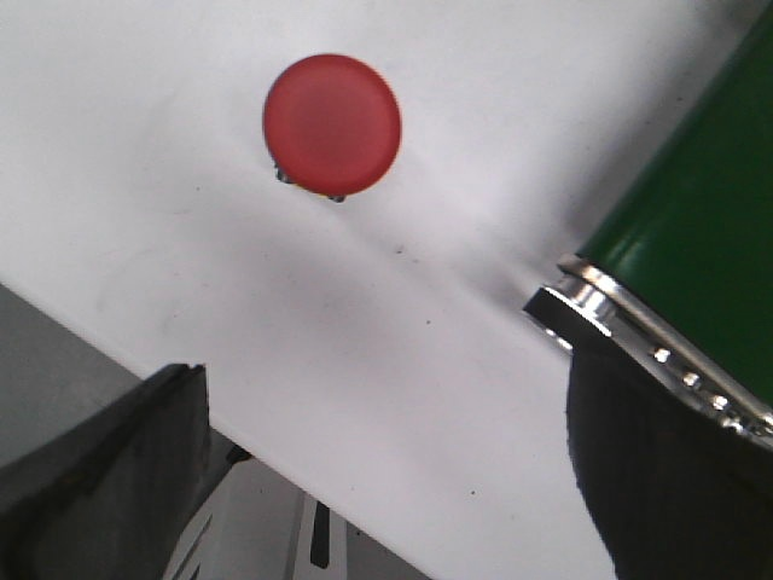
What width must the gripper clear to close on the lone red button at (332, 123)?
3.8cm.
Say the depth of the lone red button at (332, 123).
16.0cm.
